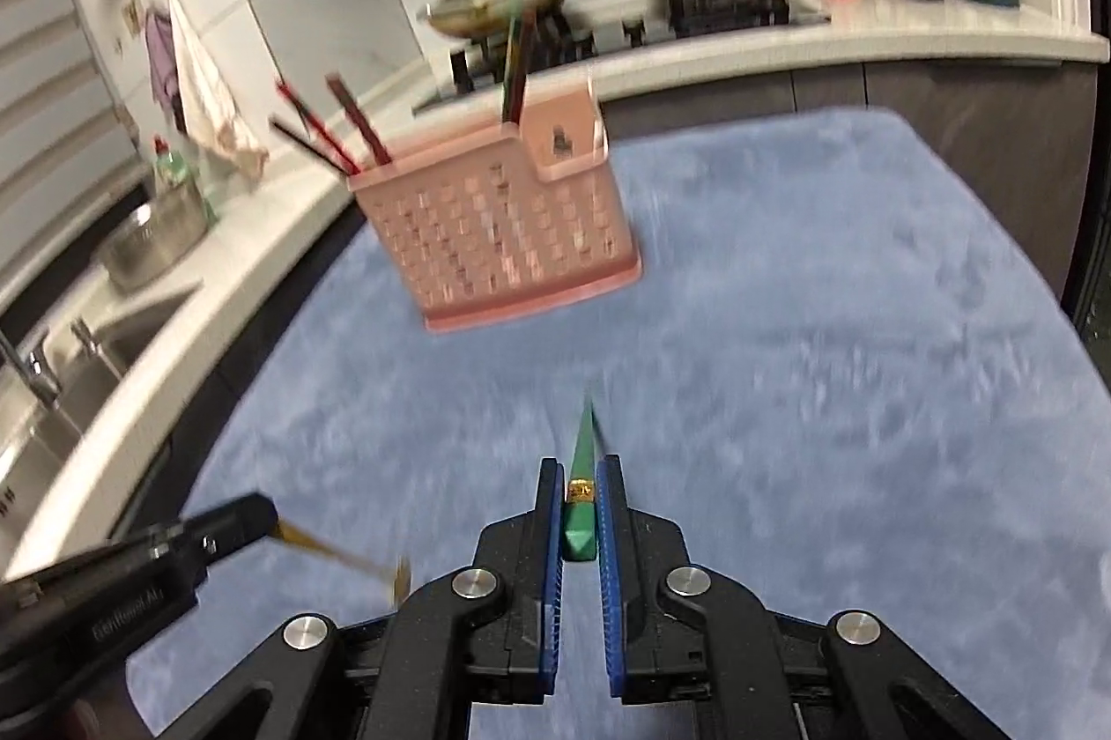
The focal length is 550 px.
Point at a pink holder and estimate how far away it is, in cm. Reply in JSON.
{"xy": [497, 220], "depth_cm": 37.9}
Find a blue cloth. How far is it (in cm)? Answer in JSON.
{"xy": [834, 375], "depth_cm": 29.4}
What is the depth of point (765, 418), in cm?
28.9
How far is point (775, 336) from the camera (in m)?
0.33
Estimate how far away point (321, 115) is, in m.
0.89
